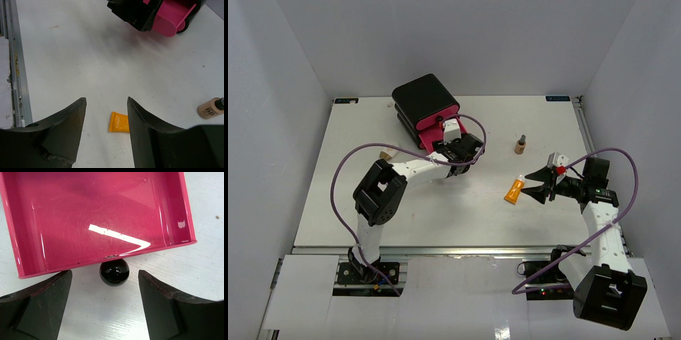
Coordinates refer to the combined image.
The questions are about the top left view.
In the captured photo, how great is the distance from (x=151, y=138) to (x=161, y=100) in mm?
301

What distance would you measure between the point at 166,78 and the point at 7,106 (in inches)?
15.80

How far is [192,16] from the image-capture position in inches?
15.96

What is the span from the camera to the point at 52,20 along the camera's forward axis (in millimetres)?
457

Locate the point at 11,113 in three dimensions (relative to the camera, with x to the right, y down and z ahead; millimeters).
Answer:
(-227, 61, 304)

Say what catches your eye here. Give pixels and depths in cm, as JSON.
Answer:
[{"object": "tan dark-capped bottle", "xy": [209, 108], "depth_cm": 29.7}, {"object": "metal rail", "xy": [15, 70], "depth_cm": 36.7}, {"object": "orange tube", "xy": [118, 123], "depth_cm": 29.7}]

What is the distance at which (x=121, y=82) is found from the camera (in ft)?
1.184

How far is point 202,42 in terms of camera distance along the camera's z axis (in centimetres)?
45.1

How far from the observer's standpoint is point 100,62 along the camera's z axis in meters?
0.386

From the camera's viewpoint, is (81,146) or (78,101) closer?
(78,101)

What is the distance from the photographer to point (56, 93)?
33.5cm

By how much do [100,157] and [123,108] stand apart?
0.116m

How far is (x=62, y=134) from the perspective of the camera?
83mm

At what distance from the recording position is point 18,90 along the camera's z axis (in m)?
0.339

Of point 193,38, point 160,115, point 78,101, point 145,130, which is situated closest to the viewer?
point 145,130

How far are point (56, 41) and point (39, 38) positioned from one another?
0.179 feet

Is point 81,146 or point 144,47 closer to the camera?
point 81,146

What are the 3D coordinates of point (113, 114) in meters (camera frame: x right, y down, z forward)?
(0.003, 0.065, 0.312)
